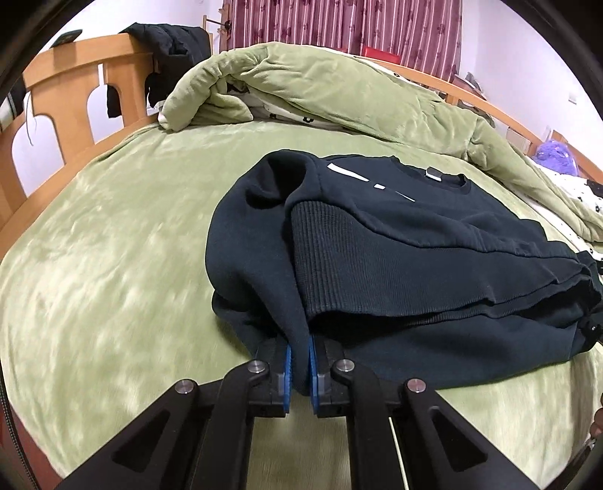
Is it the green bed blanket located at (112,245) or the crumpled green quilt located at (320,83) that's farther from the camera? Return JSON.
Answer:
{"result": "crumpled green quilt"}
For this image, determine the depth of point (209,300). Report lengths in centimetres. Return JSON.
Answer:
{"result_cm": 16.9}
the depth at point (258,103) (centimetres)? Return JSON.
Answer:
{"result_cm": 53.0}
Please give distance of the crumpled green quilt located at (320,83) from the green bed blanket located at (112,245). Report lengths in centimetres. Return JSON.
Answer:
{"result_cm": 59.3}
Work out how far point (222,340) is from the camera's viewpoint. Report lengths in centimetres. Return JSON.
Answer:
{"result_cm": 14.7}
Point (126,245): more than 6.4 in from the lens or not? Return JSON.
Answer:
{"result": true}
